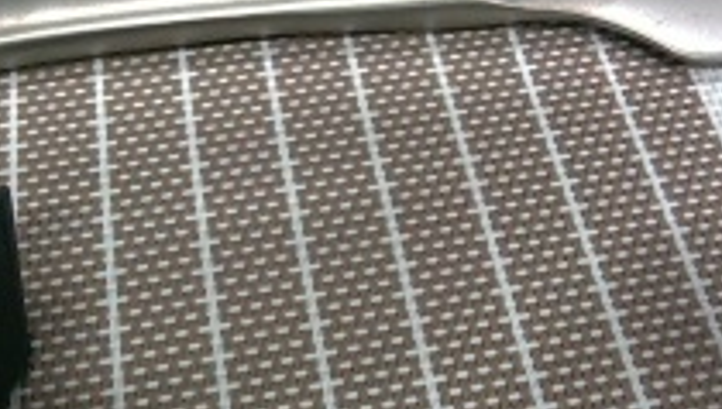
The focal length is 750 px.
### Work out how far the striped placemat at x=276, y=300 is from the silver table knife at x=311, y=5. Answer in millimetres.
approximately 45mm

### Give me the range from the camera to the point at x=235, y=214. Answer in millimetres.
approximately 102mm

### What's the depth to the silver table knife at x=311, y=5, in millimetres?
approximately 112mm

### distance camera the striped placemat at x=276, y=300
Answer in millimetres.
approximately 97mm

